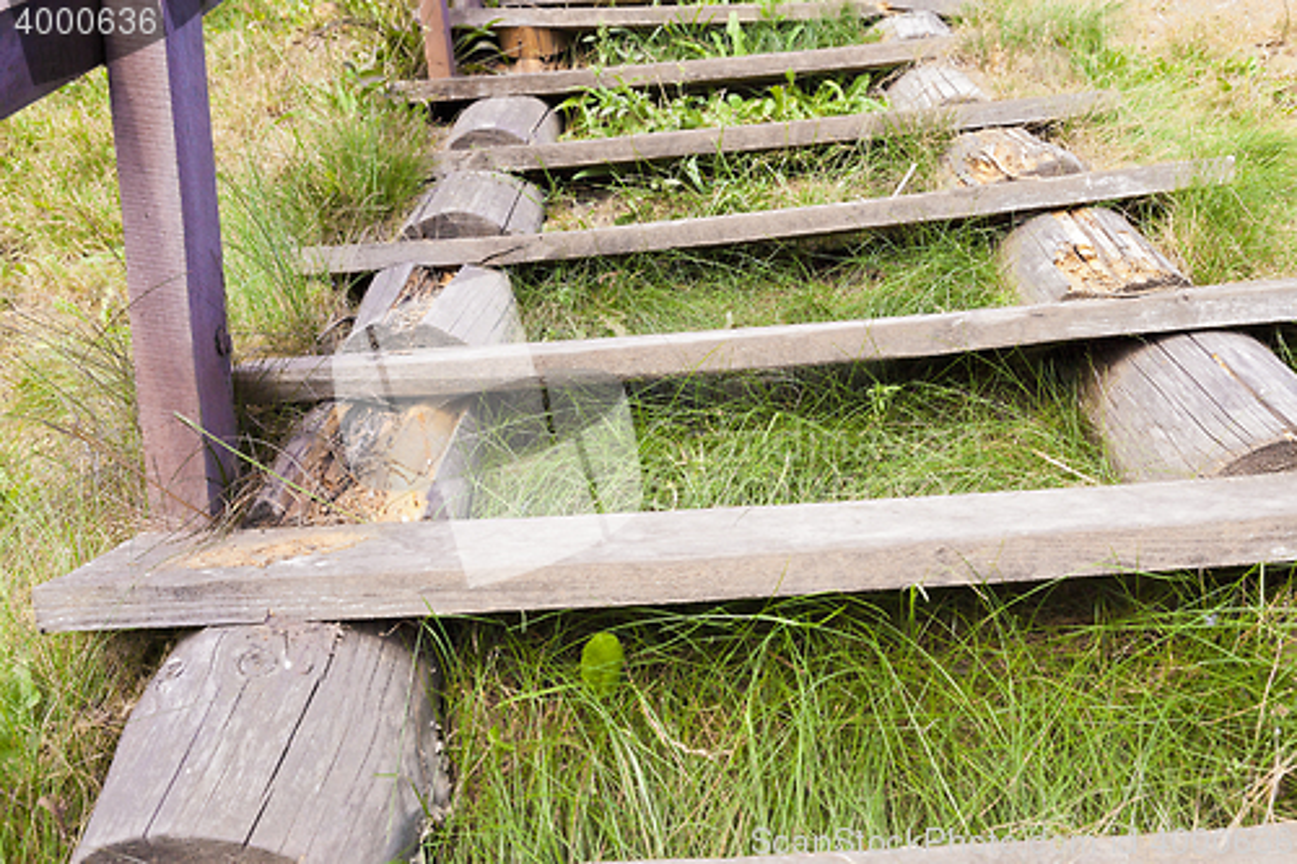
> What's the distance from my viewpoint to the weathered wooden plank @ 776,221? Use a full sentence.
The weathered wooden plank @ 776,221 appears at a camera distance of 129.3 cm.
> Estimate the camera's range to the cut log end @ 1085,258. Use a full sentence.
The range from the camera to the cut log end @ 1085,258 is 114.5 cm.
> How much distance lies between the weathered wooden plank @ 776,221 and the cut log end @ 1085,258, point to point? Use a full sentence.
The actual distance between the weathered wooden plank @ 776,221 and the cut log end @ 1085,258 is close to 38.3 cm.
> How far does the camera sit from pixel 753,476? Use a full sentence.
Pixel 753,476 appears at a camera distance of 101.6 cm.
> Work out how far pixel 110,481 is from pixel 753,476. Use a full sentence.
In the real scene, pixel 110,481 and pixel 753,476 are separated by 64.7 cm, point to point.
> Can you tell if pixel 854,717 is closer to the camera than pixel 110,481?
yes
> Check whether the distance from the camera to pixel 154,138 is below 50 cm.
no
